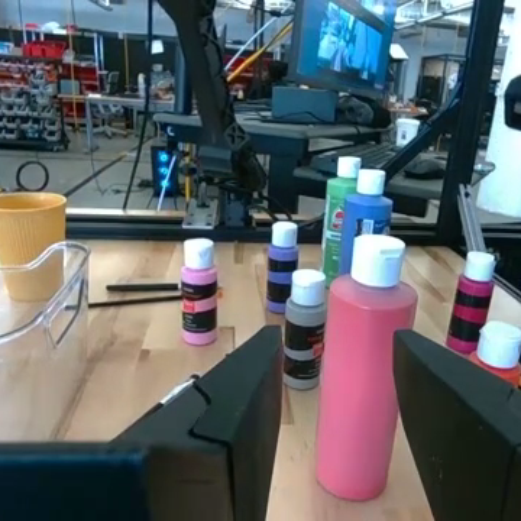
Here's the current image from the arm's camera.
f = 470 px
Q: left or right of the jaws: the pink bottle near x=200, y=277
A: Should be left.
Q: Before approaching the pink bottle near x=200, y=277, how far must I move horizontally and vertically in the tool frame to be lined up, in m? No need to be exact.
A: You'd move 0.10m left and 0.10m down.
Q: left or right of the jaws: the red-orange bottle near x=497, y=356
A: Should be right.
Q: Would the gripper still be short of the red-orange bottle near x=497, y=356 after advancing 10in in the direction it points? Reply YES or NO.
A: NO
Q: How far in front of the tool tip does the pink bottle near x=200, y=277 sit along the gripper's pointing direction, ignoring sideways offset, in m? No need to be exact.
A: Around 0.31m to go.
